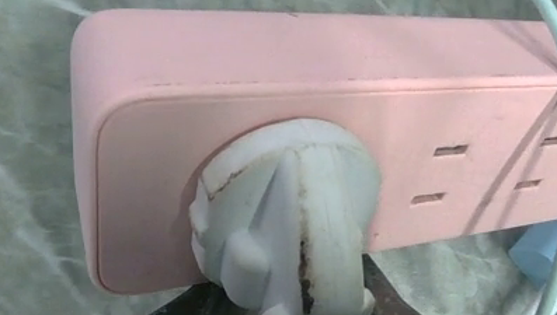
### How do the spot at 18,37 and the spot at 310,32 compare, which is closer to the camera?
The spot at 310,32 is nearer.

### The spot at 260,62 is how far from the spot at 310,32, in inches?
roughly 0.6 in

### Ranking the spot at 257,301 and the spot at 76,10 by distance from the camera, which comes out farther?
The spot at 76,10 lies farther out.

